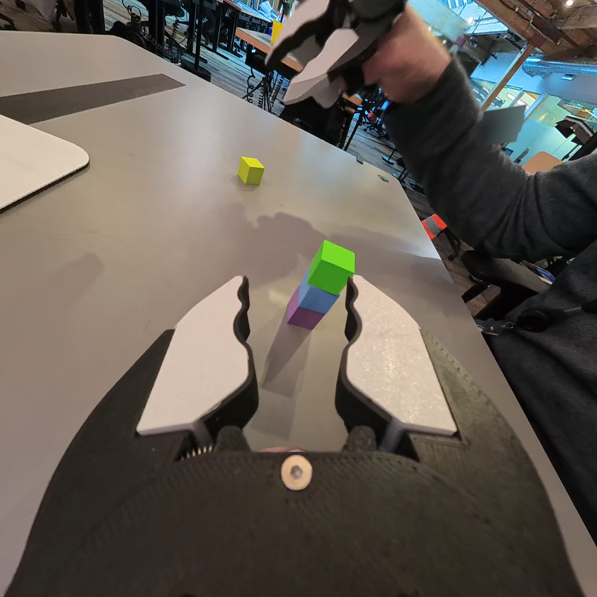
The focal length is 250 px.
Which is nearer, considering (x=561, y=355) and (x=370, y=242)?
(x=561, y=355)

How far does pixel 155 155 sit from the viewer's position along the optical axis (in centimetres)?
31.0

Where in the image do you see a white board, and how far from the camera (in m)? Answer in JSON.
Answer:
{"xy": [29, 161], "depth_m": 0.217}

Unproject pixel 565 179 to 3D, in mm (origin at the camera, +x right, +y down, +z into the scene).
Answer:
(355, -159, 334)

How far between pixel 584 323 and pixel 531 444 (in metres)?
0.151

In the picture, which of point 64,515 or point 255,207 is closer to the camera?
point 64,515

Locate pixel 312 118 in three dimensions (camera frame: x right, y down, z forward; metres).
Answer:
(0.099, -1.224, 1.707)

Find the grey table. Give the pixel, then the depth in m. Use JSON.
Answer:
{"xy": [161, 242], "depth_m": 0.222}

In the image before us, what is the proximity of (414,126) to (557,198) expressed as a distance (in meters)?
0.217

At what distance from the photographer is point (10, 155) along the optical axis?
21.2 centimetres

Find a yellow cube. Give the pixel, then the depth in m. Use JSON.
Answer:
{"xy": [251, 170], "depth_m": 0.338}

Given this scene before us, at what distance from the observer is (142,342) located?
0.531 ft

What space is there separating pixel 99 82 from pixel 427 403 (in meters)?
0.574

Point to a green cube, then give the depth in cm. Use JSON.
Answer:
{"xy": [332, 266], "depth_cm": 17.0}

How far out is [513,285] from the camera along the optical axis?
419mm

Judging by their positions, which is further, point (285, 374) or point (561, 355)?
point (561, 355)

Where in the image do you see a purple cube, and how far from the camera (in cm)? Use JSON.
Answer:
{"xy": [303, 316], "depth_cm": 21.1}

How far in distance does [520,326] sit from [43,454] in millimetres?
478

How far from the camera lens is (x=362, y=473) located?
0.160ft

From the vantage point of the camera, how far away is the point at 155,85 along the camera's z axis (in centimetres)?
45.8

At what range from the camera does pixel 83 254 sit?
0.608 feet

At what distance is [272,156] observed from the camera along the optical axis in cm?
46.1

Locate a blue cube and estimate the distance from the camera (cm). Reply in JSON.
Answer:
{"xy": [318, 298], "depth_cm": 19.4}
